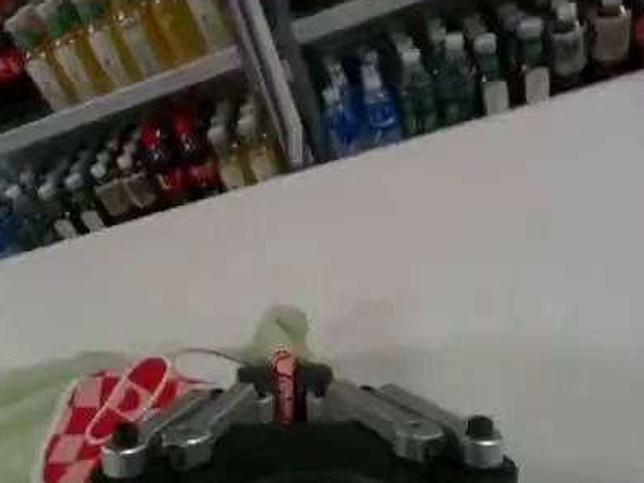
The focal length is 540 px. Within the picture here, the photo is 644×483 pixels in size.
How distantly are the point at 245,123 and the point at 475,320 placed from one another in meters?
0.952

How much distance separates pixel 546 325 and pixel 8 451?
275 mm

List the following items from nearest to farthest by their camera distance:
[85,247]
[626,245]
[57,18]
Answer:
[626,245] < [85,247] < [57,18]

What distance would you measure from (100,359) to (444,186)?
22.9cm

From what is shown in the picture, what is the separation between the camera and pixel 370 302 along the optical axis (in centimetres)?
27.6

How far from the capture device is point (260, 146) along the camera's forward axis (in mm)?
1156

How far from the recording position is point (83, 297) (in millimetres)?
361

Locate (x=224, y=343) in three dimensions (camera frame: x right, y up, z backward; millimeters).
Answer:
(-53, -54, -283)

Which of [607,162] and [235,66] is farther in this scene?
[235,66]

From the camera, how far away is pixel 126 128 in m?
1.323

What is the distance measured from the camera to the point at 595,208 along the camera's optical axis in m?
0.284

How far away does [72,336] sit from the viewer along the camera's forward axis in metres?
0.327

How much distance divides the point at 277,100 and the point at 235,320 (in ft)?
2.541

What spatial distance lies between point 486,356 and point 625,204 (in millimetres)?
115

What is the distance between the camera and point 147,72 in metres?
1.071

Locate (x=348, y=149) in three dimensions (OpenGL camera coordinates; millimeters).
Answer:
(51, 192, -1151)

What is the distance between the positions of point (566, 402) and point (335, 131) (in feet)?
3.220

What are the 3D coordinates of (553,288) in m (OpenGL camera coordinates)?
(0.103, -0.021, -0.250)

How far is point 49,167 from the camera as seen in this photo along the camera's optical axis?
4.290ft

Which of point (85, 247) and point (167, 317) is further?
point (85, 247)

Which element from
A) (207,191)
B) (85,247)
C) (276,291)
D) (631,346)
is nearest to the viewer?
(631,346)

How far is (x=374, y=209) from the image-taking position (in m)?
0.340

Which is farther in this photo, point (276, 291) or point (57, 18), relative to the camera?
point (57, 18)
